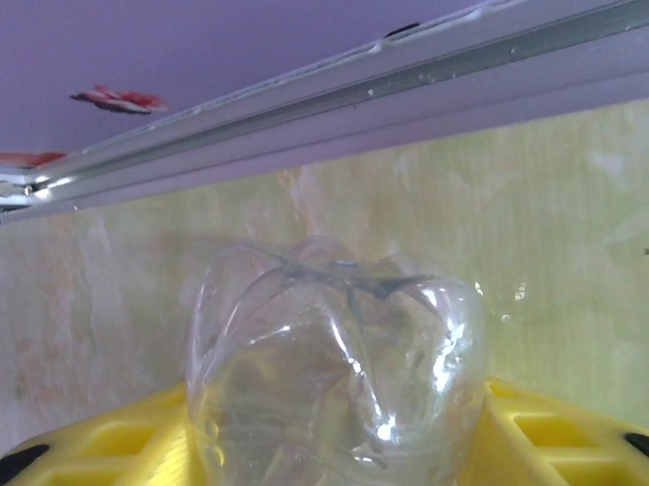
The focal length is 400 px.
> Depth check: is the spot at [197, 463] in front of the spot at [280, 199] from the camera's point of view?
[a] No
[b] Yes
[b] Yes
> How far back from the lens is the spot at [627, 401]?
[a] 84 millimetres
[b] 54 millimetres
[a] 84 millimetres
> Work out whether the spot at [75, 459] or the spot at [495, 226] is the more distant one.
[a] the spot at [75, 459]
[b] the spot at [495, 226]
[b] the spot at [495, 226]
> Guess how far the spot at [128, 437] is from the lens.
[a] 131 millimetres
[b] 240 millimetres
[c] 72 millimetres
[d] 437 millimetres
[c] 72 millimetres
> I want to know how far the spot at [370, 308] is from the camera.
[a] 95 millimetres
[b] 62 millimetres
[a] 95 millimetres
